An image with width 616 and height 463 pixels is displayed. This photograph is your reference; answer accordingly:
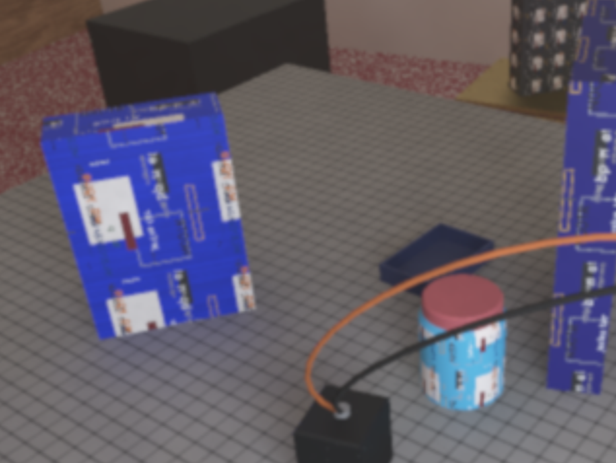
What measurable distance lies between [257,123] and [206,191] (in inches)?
21.24

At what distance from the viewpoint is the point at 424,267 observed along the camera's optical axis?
0.969 m

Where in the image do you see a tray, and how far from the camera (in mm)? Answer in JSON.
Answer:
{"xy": [432, 255], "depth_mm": 989}

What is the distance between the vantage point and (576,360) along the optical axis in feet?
2.449

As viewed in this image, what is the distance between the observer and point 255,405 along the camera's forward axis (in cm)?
79.6

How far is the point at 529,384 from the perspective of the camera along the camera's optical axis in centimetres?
78.1

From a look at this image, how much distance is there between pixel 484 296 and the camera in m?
0.732

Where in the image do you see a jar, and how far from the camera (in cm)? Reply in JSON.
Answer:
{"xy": [465, 356], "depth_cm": 72.2}

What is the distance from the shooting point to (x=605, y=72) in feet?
2.099

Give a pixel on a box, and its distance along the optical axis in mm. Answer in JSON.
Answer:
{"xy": [150, 213], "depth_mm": 859}

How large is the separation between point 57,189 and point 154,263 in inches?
4.61

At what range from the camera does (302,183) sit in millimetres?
1187

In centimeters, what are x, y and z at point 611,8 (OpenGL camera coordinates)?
(26.8, 19.6, -77.2)

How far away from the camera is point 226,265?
902mm

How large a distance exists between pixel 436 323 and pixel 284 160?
58.0cm

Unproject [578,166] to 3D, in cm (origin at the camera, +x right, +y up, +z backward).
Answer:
(20.7, 5.0, -66.0)
